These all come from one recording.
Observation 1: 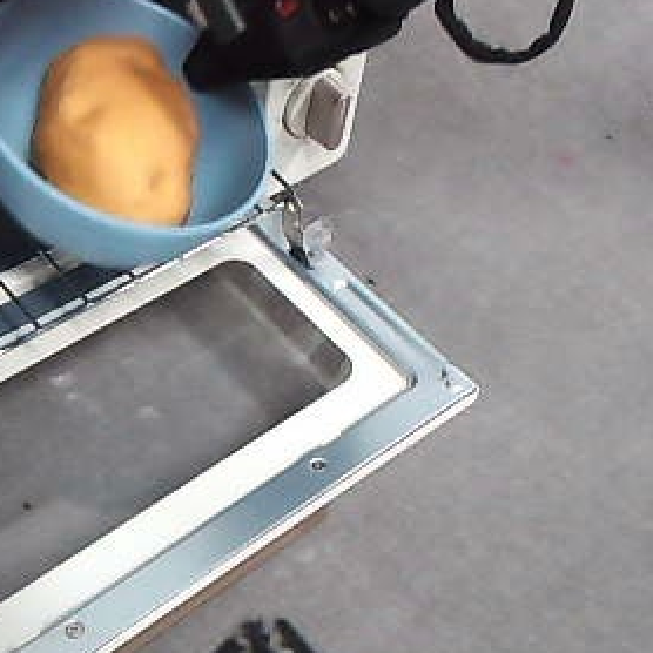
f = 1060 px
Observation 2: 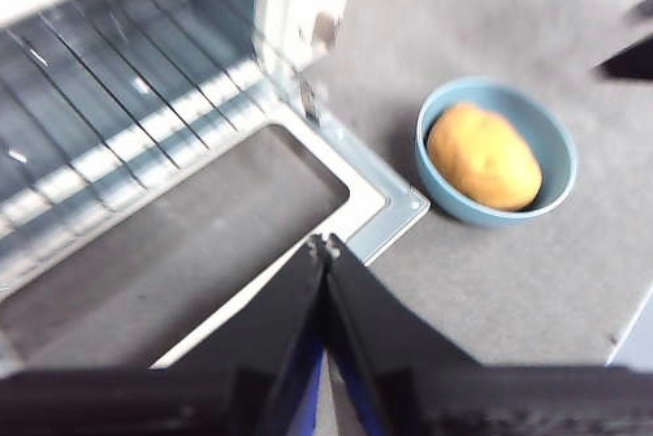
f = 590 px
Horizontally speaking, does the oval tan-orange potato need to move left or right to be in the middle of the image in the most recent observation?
Left
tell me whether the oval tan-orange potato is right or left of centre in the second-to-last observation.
Left
